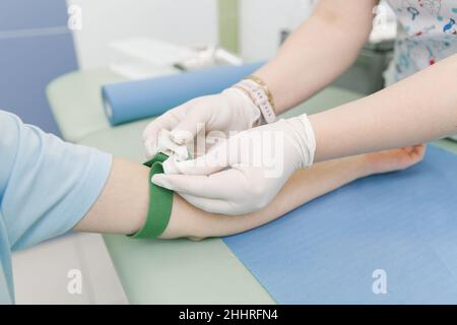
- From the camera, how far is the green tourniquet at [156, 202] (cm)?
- 74.0 cm
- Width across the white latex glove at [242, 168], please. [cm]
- 9.0 cm
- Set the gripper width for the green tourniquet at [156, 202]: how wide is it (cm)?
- 2.6 cm
